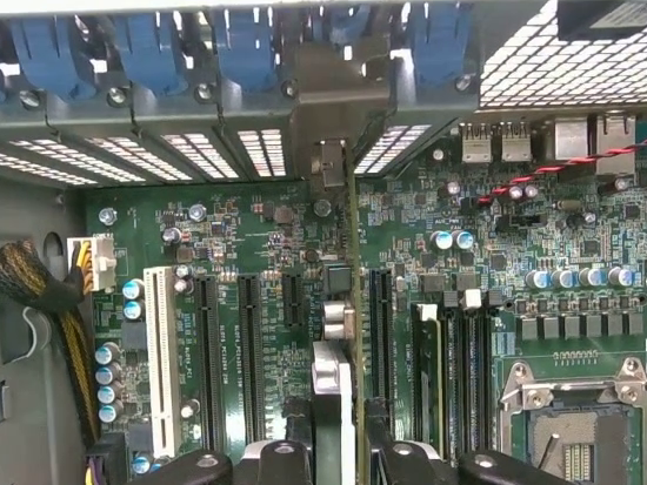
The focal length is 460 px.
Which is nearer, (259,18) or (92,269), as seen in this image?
(259,18)

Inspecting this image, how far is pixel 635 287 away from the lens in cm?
22.8

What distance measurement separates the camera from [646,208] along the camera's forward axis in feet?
0.750

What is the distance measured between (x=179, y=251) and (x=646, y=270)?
8.88 inches

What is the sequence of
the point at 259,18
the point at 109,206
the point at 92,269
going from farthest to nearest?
1. the point at 109,206
2. the point at 92,269
3. the point at 259,18

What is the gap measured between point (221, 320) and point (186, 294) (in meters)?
0.020

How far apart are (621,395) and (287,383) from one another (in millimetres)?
162

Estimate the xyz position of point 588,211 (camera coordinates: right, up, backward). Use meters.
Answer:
(0.126, 0.014, -0.223)

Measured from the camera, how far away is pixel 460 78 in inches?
4.39

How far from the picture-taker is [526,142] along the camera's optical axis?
0.209 meters

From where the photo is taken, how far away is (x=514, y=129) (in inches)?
8.21

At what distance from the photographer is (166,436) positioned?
0.203m

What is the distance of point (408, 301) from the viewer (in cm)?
22.2

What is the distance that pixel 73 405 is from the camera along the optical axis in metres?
0.204

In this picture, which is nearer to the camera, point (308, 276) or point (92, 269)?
point (92, 269)

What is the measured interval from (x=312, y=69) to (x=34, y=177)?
0.125m

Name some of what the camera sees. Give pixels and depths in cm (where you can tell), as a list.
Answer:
- blue clips (146,46): 9.4 cm
- gpu (334,363)
- motherboard (228,234): 21.8 cm

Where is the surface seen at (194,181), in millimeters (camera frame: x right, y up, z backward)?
(-59, 28, -211)
